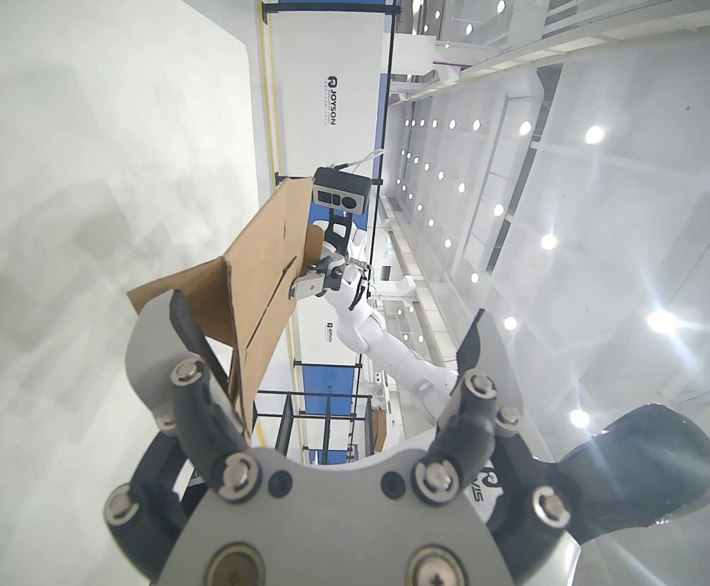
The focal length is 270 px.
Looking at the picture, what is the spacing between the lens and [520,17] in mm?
3311

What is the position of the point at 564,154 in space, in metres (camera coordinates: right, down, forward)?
(3.089, -1.961, 3.441)

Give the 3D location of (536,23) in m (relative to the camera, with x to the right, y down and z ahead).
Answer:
(2.585, -3.596, 3.087)

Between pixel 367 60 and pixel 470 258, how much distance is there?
13.977ft

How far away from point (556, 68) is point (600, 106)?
1113 millimetres

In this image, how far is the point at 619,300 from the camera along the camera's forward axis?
2.83 meters

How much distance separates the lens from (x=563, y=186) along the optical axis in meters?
3.50

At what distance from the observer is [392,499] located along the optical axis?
0.188 ft

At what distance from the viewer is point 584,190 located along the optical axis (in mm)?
3198

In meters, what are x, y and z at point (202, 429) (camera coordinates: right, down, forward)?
(-0.035, 0.033, 0.066)

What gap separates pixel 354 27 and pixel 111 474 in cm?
329.9

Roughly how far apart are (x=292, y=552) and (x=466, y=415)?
0.05m

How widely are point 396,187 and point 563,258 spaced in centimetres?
499.1

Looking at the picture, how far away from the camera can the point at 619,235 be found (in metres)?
2.80

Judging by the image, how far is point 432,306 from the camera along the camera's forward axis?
6.25m

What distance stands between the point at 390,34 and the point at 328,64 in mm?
613

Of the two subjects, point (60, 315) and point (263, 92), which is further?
point (263, 92)

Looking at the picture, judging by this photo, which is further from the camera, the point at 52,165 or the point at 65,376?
the point at 65,376

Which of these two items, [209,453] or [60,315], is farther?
[60,315]

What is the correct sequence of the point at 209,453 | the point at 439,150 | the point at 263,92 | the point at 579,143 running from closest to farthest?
the point at 209,453
the point at 263,92
the point at 579,143
the point at 439,150

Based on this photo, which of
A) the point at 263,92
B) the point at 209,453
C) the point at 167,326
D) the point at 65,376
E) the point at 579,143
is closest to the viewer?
the point at 209,453

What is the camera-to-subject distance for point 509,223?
4.62m

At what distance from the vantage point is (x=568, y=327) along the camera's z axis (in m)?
3.48
